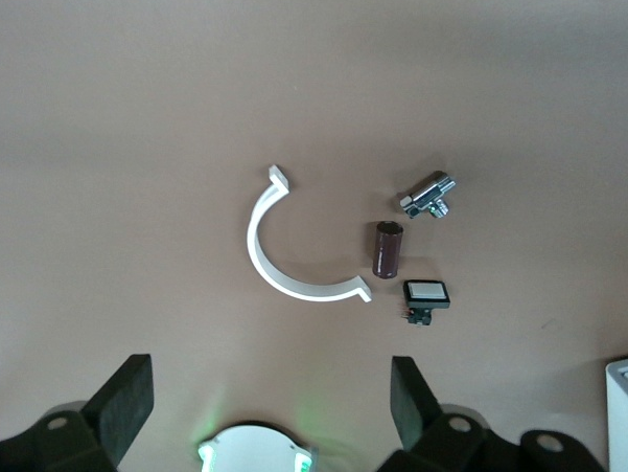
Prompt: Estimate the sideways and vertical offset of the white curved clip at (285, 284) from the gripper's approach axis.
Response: Move the gripper 0.2 inches to the left and 1.5 inches down.

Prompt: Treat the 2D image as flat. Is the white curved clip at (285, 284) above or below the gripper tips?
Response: The white curved clip at (285, 284) appears above the gripper tips in the 2D image.

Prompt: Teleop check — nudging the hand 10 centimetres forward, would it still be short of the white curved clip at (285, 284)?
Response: Yes.

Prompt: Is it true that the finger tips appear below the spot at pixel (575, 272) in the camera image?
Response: Yes.

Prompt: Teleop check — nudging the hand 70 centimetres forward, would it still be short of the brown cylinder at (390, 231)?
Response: No.

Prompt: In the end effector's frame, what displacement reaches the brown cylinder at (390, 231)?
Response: The hand-frame displacement from the fingertips to the brown cylinder at (390, 231) is 4.4 inches to the right, 1.2 inches up and 11.1 inches forward.

